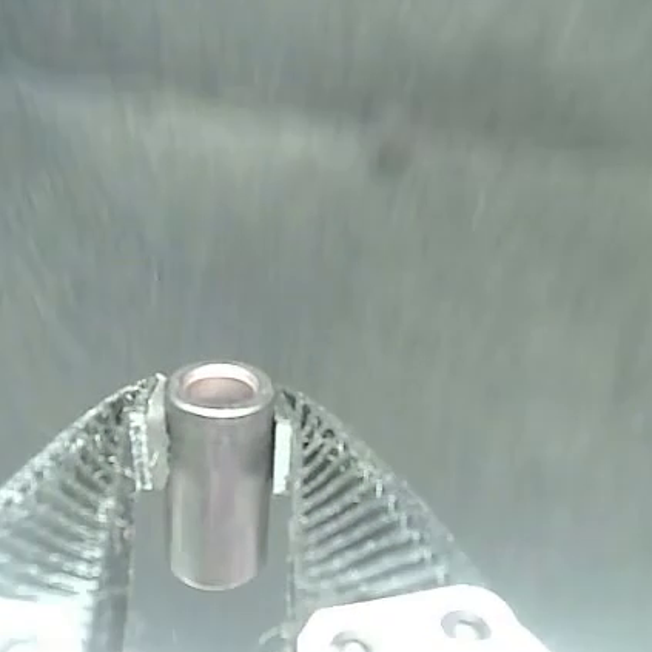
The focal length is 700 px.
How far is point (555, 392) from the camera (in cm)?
21.0
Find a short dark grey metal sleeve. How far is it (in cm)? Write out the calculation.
Pixel: (208, 551)
Edges: (168, 476), (272, 476)
Span in the image = 272 - 168 = 104 px
True span ≈ 1.9 cm
Distance = focal length · true span / span in the image = 700 · 1.9 / 104 = 12.8 cm
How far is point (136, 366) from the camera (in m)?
0.249
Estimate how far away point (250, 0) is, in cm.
21.1
